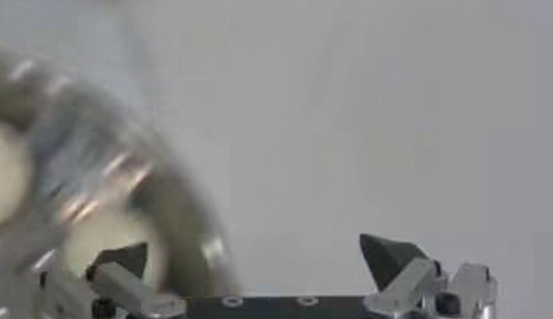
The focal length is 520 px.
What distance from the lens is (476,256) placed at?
0.445 meters

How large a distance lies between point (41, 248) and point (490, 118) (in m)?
0.364

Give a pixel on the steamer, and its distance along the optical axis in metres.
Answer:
(48,143), 0.379 metres

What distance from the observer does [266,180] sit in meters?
0.603

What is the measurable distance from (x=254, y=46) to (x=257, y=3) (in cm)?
5.4

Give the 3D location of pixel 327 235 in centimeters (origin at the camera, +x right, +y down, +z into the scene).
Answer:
(5.0, 7.7, 54.4)

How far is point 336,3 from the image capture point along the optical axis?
55.6 cm

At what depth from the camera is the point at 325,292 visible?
0.542 meters

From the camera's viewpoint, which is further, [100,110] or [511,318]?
[511,318]

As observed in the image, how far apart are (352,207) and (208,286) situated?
0.696ft

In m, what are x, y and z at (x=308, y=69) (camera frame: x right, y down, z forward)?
(0.034, -0.100, 0.574)

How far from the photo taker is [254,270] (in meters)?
0.606

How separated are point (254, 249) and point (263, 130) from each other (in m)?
0.137

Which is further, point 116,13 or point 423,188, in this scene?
point 116,13

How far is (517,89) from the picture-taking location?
0.433 metres

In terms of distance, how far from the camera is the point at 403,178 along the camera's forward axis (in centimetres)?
49.2

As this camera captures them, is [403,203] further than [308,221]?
No

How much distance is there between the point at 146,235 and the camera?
37.2cm
